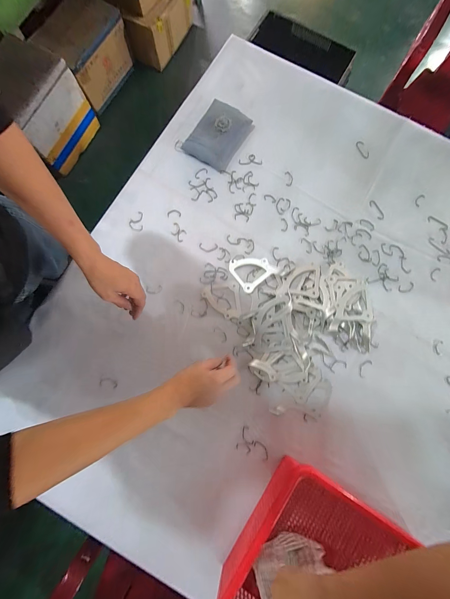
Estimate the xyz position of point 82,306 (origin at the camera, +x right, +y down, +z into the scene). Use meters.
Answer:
(-0.321, 0.016, 0.521)

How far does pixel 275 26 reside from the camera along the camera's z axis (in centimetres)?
73.2

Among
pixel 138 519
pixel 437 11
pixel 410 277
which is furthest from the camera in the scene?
pixel 437 11

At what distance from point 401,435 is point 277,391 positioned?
28.6cm

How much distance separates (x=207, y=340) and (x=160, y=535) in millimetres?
402

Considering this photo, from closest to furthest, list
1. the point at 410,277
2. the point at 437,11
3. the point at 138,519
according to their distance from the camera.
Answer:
the point at 138,519
the point at 410,277
the point at 437,11

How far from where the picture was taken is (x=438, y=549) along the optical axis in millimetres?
251

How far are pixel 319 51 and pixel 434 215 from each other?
67.3cm

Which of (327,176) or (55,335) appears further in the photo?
(327,176)

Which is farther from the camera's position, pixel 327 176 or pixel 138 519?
pixel 327 176

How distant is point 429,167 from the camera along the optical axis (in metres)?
0.597

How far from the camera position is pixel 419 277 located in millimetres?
559

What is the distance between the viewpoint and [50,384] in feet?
1.656

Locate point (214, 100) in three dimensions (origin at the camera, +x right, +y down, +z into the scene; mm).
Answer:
(-27, -514, 599)

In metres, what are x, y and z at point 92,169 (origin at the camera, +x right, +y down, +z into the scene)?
(-0.763, -0.748, 1.332)

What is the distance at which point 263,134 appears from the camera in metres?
0.616

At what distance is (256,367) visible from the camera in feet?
1.596

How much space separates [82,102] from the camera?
114.0 cm

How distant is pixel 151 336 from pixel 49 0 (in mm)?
1779

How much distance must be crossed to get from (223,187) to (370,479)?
73.5 cm

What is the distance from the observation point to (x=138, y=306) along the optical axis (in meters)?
0.422

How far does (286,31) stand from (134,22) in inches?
35.10
